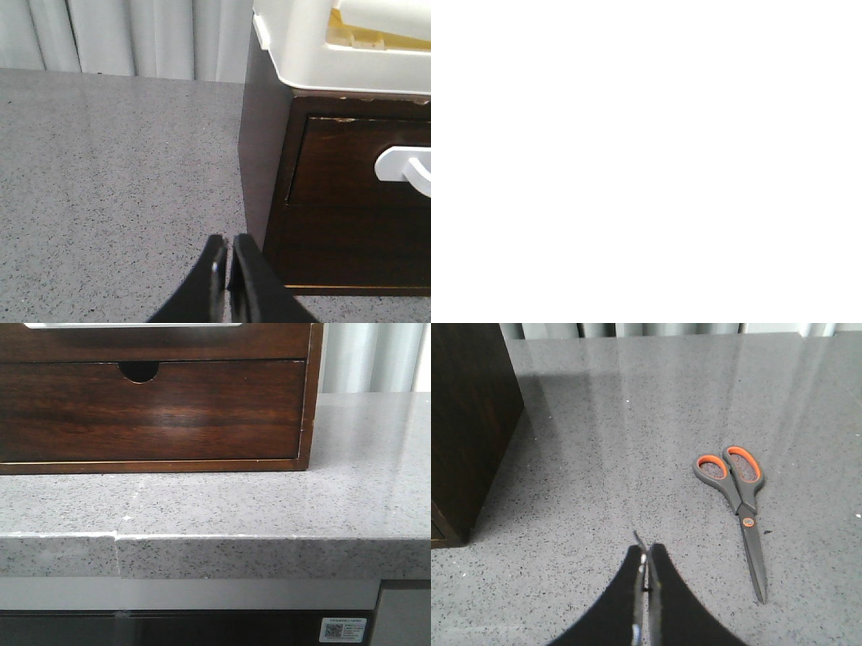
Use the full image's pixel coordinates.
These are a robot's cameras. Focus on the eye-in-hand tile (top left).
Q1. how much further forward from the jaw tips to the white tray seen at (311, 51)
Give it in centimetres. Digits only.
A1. 12.9

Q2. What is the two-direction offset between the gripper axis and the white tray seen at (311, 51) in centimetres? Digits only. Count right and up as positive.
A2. (5.1, 5.7)

